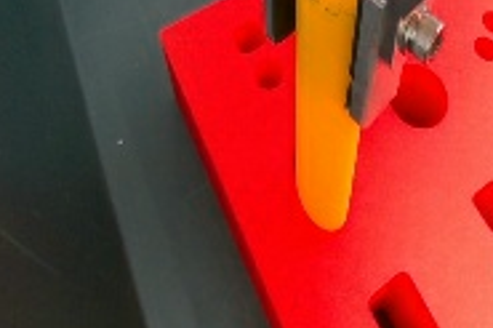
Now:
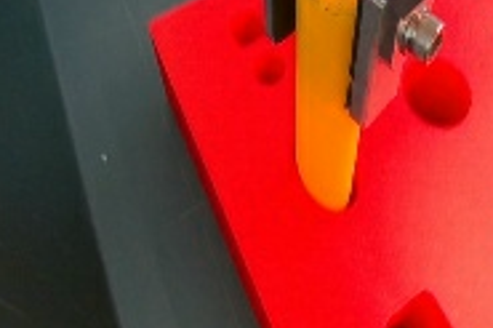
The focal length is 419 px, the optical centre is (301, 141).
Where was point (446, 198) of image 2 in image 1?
[424, 191]
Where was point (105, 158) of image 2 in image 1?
[121, 144]
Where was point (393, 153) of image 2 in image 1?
[378, 150]
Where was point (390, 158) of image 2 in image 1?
[376, 155]
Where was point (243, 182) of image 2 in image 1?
[248, 175]
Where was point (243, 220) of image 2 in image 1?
[248, 207]
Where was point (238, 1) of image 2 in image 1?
[242, 8]
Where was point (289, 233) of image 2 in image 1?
[287, 219]
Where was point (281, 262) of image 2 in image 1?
[280, 245]
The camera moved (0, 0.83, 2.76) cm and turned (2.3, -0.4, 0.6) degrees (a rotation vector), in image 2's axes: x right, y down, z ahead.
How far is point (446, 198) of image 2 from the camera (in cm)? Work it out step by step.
Match in image 1: (424, 191)
Lens distortion: small, but non-square pixels can throw off triangulation
Estimated depth ≈ 19.2 cm
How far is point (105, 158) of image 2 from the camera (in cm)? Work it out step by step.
Match in image 1: (121, 144)
Lens distortion: small
Corrected for the turn = (121, 144) rotated by (-2.3, 0.4, -0.6) degrees = (124, 163)
Parallax in x = 124 - 105 = 19 px
Pixels from centre = 124 - 301 = -177 px
Depth = (focal length · move right - pixels from centre · move ahead) / parallax = (419 · 0 - (-177) · 2.76) / 19 = (0 - (-488.52)) / 19 = 488.52 / 19 = 25.7 cm
